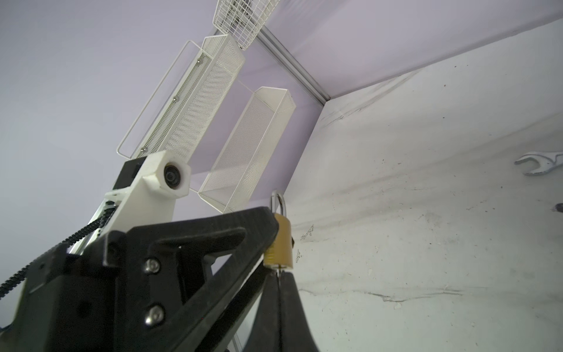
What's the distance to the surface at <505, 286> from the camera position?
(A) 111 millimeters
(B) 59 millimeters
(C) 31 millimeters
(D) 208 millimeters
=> D
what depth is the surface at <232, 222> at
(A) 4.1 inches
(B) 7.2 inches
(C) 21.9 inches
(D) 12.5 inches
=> A
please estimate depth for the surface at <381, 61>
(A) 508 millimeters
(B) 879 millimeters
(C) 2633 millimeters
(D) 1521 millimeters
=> A
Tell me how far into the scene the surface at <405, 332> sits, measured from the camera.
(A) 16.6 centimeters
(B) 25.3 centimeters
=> B
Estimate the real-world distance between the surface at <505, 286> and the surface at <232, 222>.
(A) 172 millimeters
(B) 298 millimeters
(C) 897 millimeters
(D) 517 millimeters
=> B
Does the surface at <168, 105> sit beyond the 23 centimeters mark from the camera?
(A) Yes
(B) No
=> A
